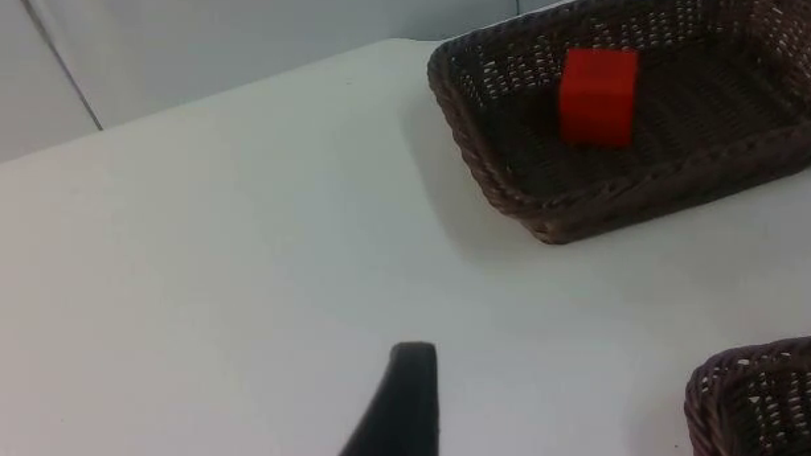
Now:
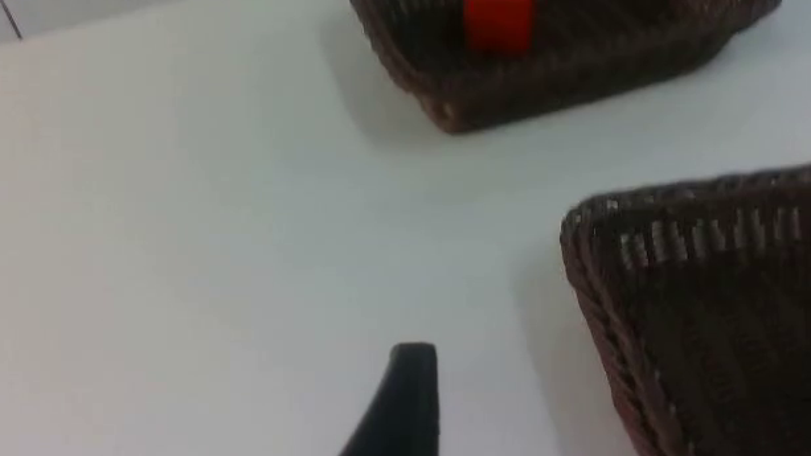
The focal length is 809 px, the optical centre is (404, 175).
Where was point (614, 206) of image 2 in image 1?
[745, 365]
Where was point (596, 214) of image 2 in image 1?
[725, 377]
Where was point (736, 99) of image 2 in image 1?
out of view
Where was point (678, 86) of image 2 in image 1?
[799, 180]
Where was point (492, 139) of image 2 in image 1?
[594, 247]
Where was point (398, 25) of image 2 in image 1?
[485, 111]
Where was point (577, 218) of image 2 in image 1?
[703, 381]
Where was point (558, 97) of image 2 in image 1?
[667, 202]
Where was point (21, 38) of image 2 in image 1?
[101, 128]
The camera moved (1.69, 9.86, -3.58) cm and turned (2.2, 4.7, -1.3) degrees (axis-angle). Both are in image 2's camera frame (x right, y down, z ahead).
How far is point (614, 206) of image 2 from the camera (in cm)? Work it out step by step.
In image 1: (745, 365)
Lens distortion: small
Without the rotation = (745, 365) rotated by (-2.2, -4.7, 1.3) degrees = (668, 399)
Disparity in y = 399 - 206 = 193 px
Pixels from centre = 399 - 175 = 224 px
Depth = (focal length × move down - pixels from centre × move ahead) / disparity = (809 × 9.86 - 224 × (-3.58)) / 193 = (7976.74 - (-801.92)) / 193 = 8778.66 / 193 = 45.5 cm
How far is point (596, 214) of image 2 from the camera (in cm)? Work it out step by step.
In image 1: (725, 377)
Lens distortion: small
Without the rotation = (725, 377) rotated by (-2.2, -4.7, 1.3) degrees = (648, 411)
Disparity in y = 411 - 214 = 197 px
Pixels from centre = 411 - 175 = 236 px
Depth = (focal length × move down - pixels from centre × move ahead) / disparity = (809 × 9.86 - 236 × (-3.58)) / 197 = (7976.74 - (-844.88)) / 197 = 8821.62 / 197 = 44.8 cm
